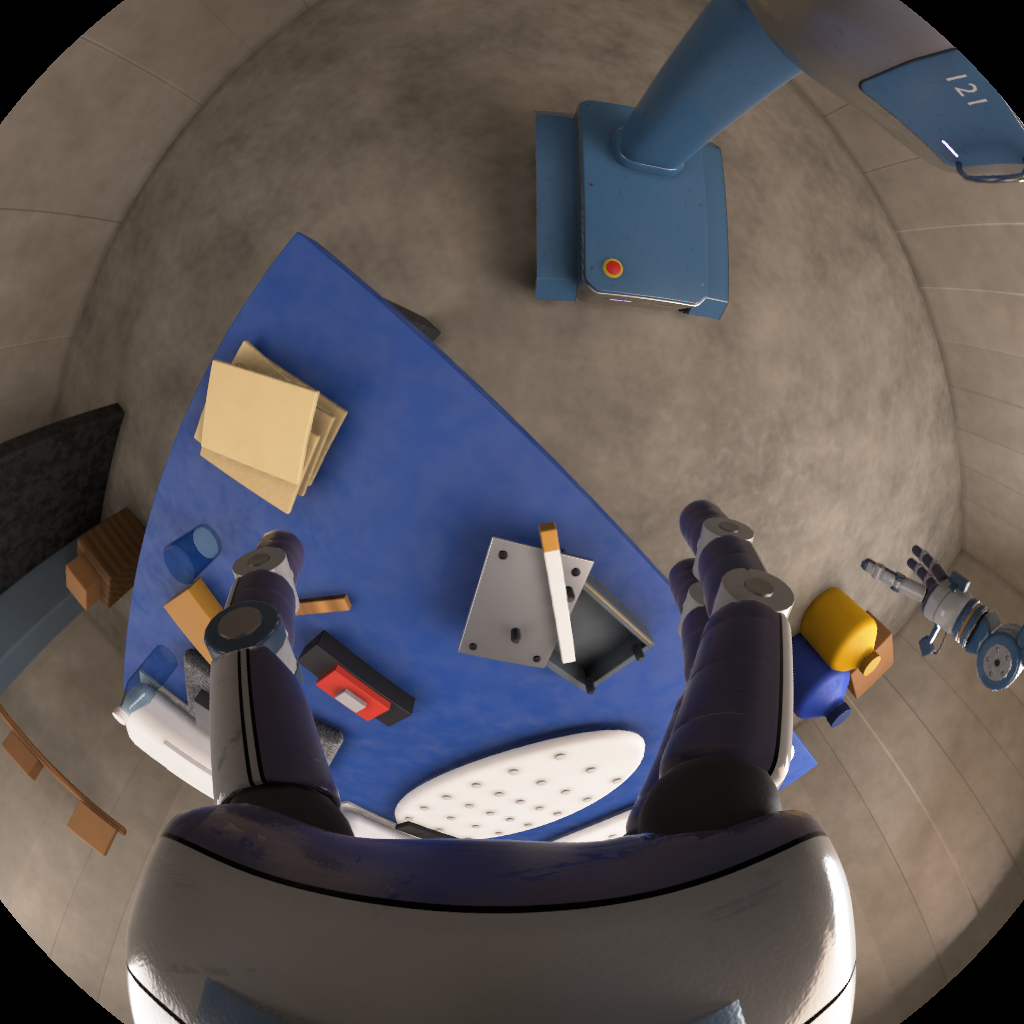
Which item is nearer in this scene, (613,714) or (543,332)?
(613,714)

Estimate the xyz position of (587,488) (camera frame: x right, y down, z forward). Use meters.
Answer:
(0.243, -0.076, 1.228)

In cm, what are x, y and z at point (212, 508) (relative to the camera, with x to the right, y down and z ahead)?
(-40.2, -0.5, 41.2)

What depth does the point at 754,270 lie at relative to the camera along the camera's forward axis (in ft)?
3.077

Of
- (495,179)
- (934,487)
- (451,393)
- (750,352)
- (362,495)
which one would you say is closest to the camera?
(451,393)

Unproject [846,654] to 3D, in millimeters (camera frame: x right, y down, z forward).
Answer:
(1512, 644, 1203)

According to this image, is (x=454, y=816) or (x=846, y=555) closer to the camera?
(x=454, y=816)

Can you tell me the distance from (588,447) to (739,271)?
81.0 centimetres

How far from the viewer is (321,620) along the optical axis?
0.482m

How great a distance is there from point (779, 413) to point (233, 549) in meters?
1.570

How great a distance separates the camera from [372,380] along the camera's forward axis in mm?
365

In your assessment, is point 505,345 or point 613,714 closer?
point 613,714

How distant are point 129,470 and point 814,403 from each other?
286.3cm

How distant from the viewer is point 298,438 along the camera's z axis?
1.107 feet

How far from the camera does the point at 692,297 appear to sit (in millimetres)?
761

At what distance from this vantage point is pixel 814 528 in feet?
4.344

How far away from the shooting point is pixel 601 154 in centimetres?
61.2

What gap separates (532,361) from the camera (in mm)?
1069

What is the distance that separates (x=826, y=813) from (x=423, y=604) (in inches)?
114.01

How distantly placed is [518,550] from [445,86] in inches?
56.49

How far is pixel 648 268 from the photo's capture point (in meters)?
0.736

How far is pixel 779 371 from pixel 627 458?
2.189 ft

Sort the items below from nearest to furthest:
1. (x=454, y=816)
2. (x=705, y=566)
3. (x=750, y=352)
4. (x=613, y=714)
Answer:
(x=705, y=566)
(x=613, y=714)
(x=454, y=816)
(x=750, y=352)
